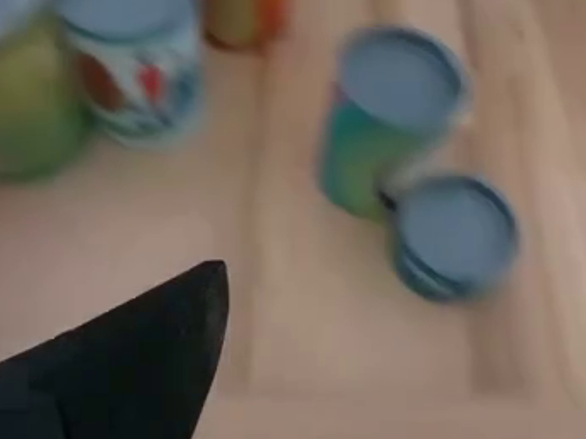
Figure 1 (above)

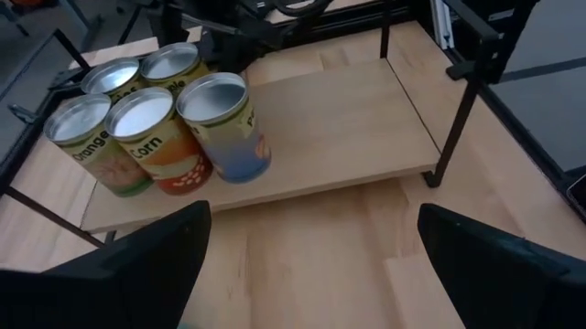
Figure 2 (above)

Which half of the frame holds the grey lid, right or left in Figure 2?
Left.

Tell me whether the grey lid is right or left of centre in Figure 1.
Right.

